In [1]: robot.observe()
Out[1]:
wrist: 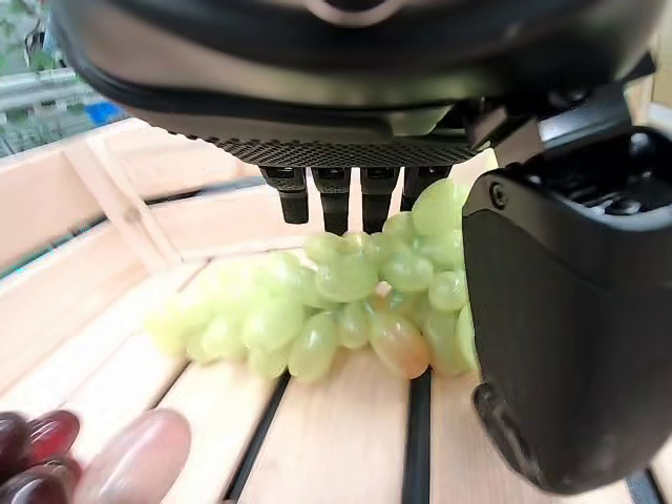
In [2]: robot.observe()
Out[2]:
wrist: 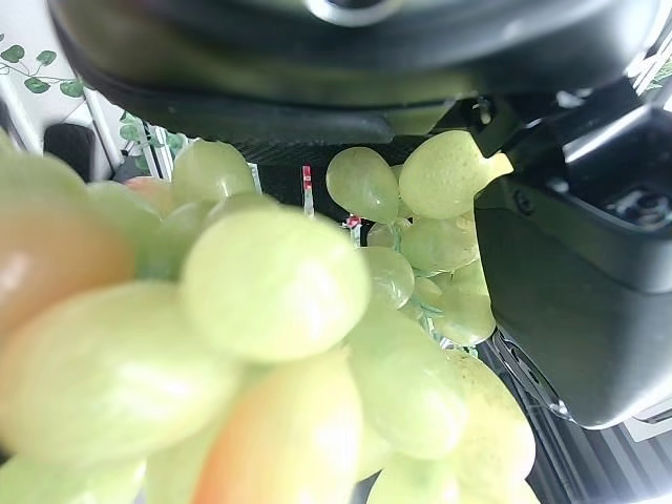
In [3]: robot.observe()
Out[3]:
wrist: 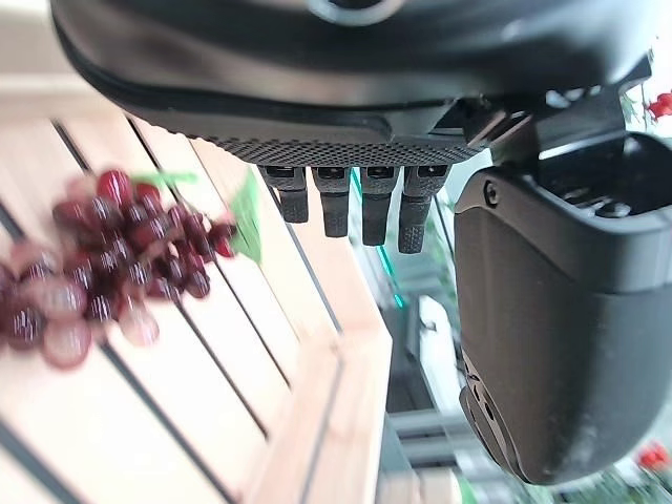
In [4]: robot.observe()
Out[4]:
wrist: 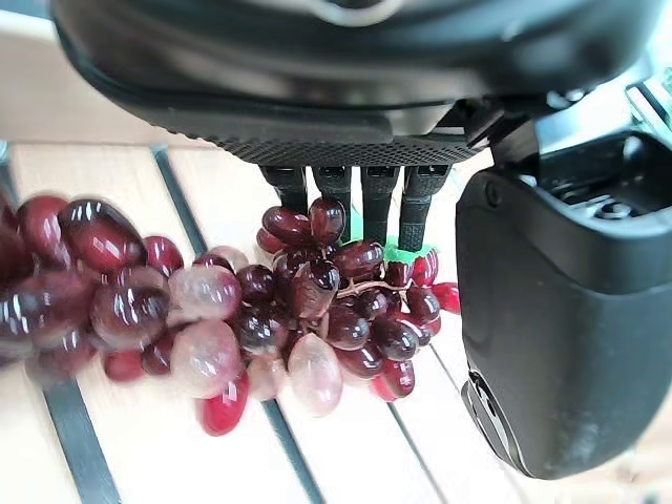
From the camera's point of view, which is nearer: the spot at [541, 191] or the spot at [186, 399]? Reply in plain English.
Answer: The nearer to the camera, of the spot at [541, 191] and the spot at [186, 399], is the spot at [541, 191].
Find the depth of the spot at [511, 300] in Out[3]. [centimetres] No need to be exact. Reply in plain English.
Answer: The range from the camera to the spot at [511, 300] in Out[3] is 8 centimetres.
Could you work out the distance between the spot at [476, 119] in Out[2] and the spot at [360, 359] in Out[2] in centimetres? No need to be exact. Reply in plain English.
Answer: The segment joining the spot at [476, 119] in Out[2] and the spot at [360, 359] in Out[2] has a length of 5 centimetres.
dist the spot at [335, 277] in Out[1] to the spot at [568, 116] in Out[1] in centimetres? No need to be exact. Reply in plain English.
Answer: Straight-line distance, the spot at [335, 277] in Out[1] to the spot at [568, 116] in Out[1]: 12 centimetres.
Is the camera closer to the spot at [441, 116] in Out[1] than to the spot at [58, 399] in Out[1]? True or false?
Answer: true
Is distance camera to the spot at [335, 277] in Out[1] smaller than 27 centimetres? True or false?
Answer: true
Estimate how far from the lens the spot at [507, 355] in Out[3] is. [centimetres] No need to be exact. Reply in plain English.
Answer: Measured from the camera, the spot at [507, 355] in Out[3] is 9 centimetres away.
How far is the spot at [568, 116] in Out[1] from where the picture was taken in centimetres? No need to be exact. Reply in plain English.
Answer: Relative to the camera, the spot at [568, 116] in Out[1] sits at a depth of 5 centimetres.
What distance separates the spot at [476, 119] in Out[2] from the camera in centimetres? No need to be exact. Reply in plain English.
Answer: Along the camera's viewing axis, the spot at [476, 119] in Out[2] is 6 centimetres out.
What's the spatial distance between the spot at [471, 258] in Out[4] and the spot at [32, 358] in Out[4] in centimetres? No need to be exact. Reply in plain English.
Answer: The distance separating the spot at [471, 258] in Out[4] and the spot at [32, 358] in Out[4] is roughly 14 centimetres.
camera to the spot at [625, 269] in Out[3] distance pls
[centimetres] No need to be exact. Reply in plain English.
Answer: The spot at [625, 269] in Out[3] has a depth from the camera of 5 centimetres.
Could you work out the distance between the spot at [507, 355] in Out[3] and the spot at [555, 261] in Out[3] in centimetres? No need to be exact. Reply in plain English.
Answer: Measured point to point, the spot at [507, 355] in Out[3] and the spot at [555, 261] in Out[3] are 4 centimetres apart.
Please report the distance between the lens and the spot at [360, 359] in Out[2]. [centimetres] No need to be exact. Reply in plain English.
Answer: The camera sees the spot at [360, 359] in Out[2] at a depth of 7 centimetres.
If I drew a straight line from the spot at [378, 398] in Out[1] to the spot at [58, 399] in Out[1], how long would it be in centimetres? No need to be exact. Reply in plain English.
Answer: The segment joining the spot at [378, 398] in Out[1] and the spot at [58, 399] in Out[1] has a length of 23 centimetres.
